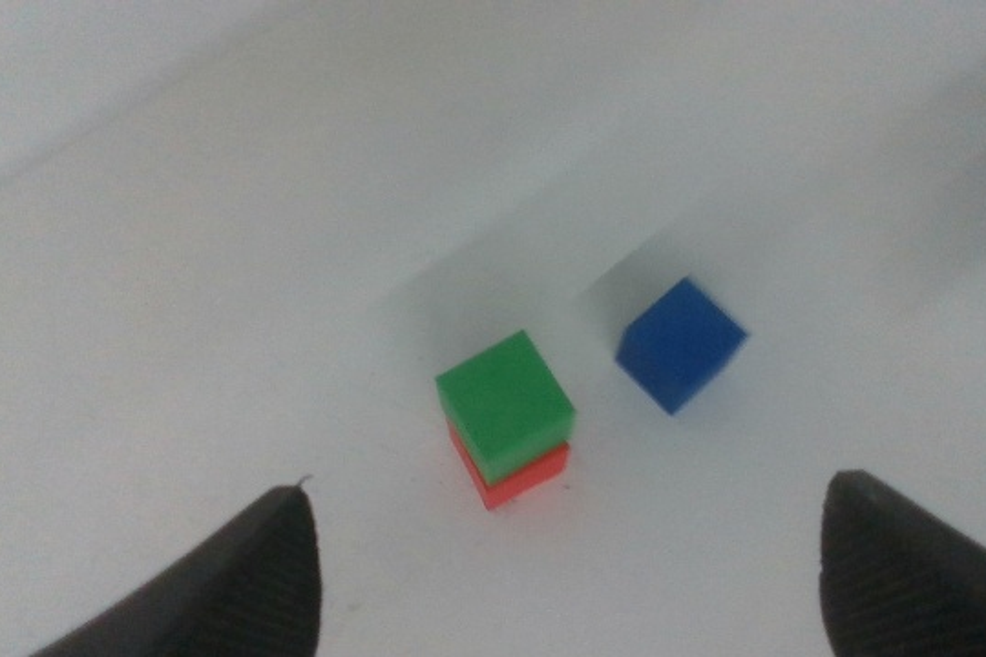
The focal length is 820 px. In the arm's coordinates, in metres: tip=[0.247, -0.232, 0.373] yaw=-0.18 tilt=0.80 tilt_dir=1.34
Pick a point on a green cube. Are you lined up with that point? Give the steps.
Green cube: at (508, 407)
Going straight down, the gripper lands at: (536, 652)
Gap right in the image: about -0.012 m
Gap up in the image: about 0.103 m
Image right, in the arm's axes = (cos(yaw), sin(yaw)) = (cos(-0.18), sin(-0.18)) = (0.984, -0.179)
Image up, in the arm's axes = (-sin(yaw), cos(yaw)) = (0.179, 0.984)
Move = gap right * image right + gap up * image up = -0.012 * (0.984, -0.179) + 0.103 * (0.179, 0.984) = (0.007, 0.103) m
Goal = tip + move = (0.247, -0.232) + (0.007, 0.103) = (0.254, -0.129) m
Length of the move = sqrt(0.007^2 + 0.103^2) = 0.103 m
Lined up (within 0.02 m)? 0.103 >= 0.02, so no
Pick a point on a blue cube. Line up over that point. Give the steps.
Blue cube: at (681, 338)
Going straight down, the gripper lands at: (536, 652)
Gap right in the image: about 0.085 m
Gap up in the image: about 0.157 m
Image right, in the arm's axes = (cos(yaw), sin(yaw)) = (cos(-0.18), sin(-0.18)) = (0.984, -0.179)
Image up, in the arm's axes = (-sin(yaw), cos(yaw)) = (0.179, 0.984)
Move = gap right * image right + gap up * image up = 0.085 * (0.984, -0.179) + 0.157 * (0.179, 0.984) = (0.112, 0.139) m
Goal = tip + move = (0.247, -0.232) + (0.112, 0.139) = (0.359, -0.093) m
Length of the move = sqrt(0.112^2 + 0.139^2) = 0.179 m
Lined up to begin with (within 0.02 m)? 0.179 >= 0.02, so no
